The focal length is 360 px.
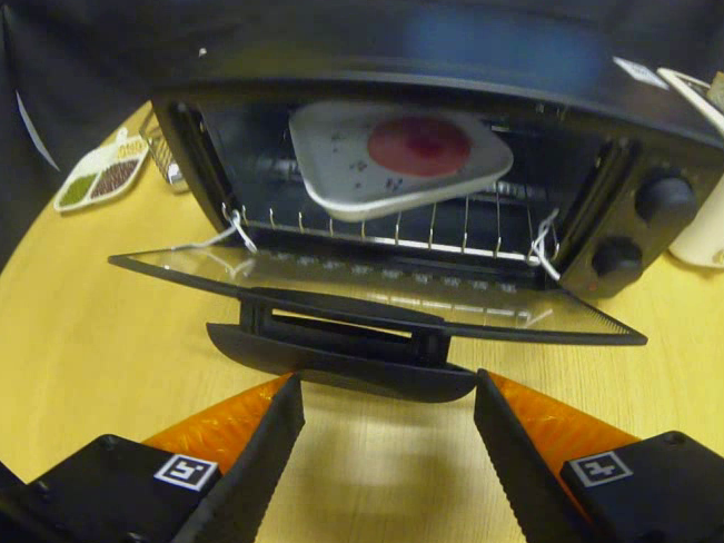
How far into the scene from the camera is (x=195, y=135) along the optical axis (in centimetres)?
17.4

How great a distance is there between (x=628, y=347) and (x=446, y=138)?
9.26 inches

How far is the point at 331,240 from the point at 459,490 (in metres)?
0.20

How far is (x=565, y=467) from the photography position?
0.220 feet

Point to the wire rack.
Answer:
(440, 234)

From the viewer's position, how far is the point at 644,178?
0.12 m

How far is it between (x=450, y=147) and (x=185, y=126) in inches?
7.46

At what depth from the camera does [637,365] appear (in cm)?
19.0

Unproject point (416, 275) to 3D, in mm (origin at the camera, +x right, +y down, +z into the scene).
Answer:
(38, 3, 249)

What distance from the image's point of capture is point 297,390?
14.9cm

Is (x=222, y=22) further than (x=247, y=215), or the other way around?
(x=222, y=22)

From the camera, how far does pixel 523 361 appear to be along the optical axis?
0.21 metres

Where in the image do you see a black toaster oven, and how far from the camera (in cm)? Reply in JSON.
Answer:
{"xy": [450, 161], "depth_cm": 24.2}

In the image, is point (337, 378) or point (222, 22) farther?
point (222, 22)

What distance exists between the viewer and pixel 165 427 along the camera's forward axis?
0.630ft

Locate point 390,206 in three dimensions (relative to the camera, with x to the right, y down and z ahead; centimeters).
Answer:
(1.8, -4.8, 22.7)

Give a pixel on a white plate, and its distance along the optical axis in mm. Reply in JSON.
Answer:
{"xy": [395, 159], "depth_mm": 251}

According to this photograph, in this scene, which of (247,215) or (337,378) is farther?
(247,215)

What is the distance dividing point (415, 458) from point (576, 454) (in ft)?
0.40

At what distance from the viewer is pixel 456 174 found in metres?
0.23
